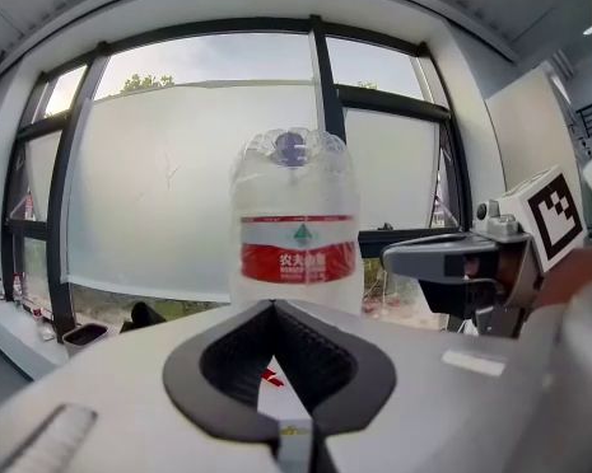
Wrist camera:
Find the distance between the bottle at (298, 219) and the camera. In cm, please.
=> It's about 26.6cm away.
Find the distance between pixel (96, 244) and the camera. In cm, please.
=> It's about 80.4cm away.
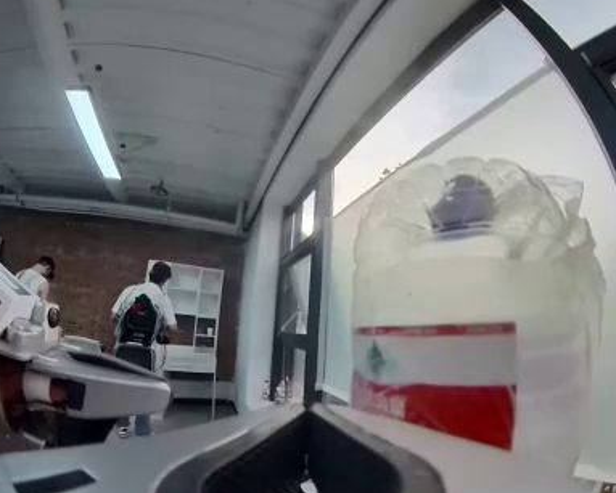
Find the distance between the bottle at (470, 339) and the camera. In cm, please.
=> It's about 12.8cm away.
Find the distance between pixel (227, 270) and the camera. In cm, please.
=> It's about 347.8cm away.
